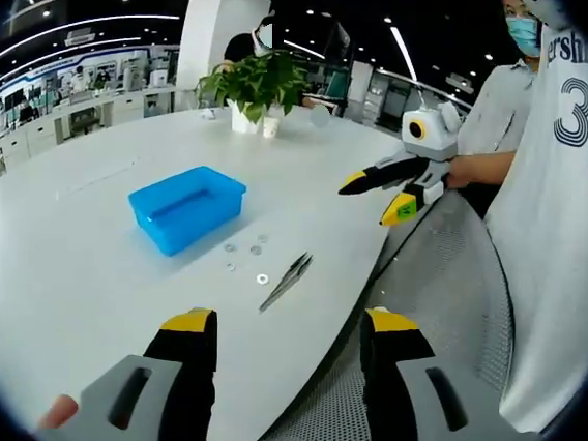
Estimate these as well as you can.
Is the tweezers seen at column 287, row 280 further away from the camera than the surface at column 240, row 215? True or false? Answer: False.
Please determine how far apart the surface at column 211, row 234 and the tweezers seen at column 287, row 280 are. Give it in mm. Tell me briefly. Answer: About 136 millimeters apart.
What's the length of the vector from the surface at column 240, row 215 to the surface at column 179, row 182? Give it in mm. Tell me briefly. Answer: ~129 millimeters
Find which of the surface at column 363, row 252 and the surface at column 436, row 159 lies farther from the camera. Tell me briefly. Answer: I think the surface at column 363, row 252.
